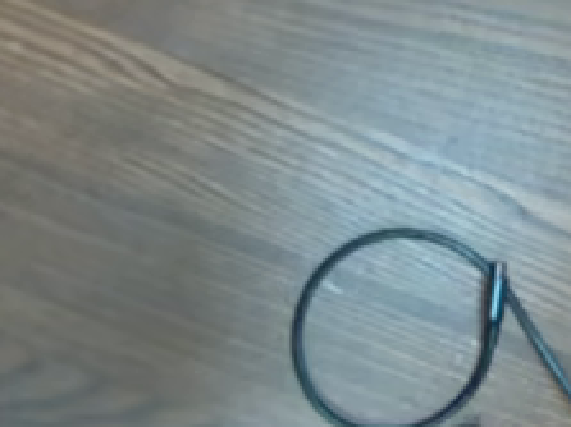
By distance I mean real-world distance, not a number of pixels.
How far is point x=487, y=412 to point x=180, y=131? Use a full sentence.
The real-world distance between point x=487, y=412 and point x=180, y=131 is approximately 21.2 cm.
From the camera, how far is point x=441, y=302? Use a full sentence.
The camera depth at point x=441, y=302 is 42.4 cm.
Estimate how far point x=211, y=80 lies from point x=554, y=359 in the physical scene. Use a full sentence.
Going straight from point x=554, y=359 to point x=211, y=80 covers 22.7 cm.
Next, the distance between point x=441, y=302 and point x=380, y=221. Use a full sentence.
The distance separating point x=441, y=302 and point x=380, y=221 is roughly 5.3 cm.
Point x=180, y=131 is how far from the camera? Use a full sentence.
In this image, the depth of point x=180, y=131 is roughly 42.0 cm.
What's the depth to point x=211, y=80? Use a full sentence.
The camera sees point x=211, y=80 at a depth of 42.0 cm.
